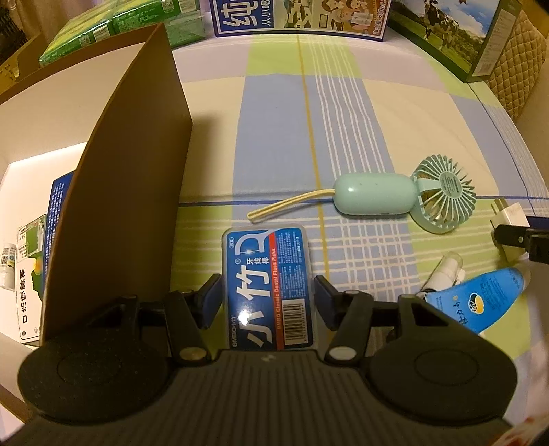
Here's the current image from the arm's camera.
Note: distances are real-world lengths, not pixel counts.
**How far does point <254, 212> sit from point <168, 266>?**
7.7 cm

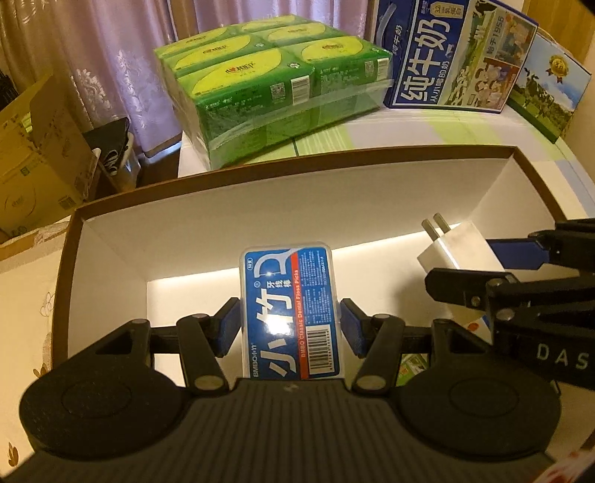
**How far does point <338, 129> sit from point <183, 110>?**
19.8 cm

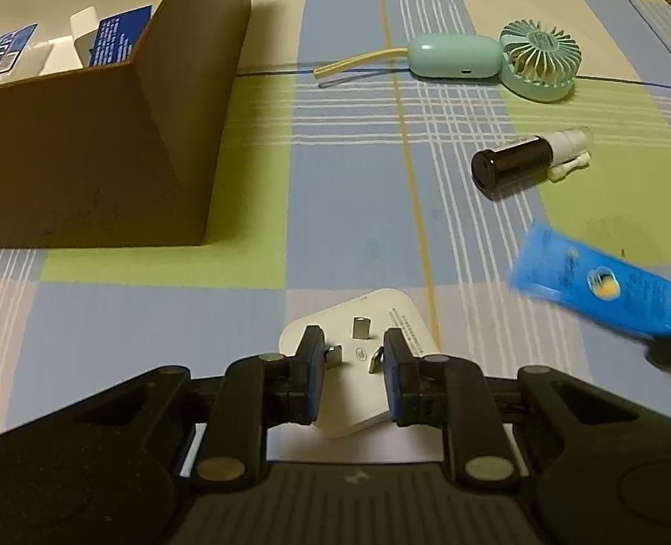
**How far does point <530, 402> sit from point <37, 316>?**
24.7 cm

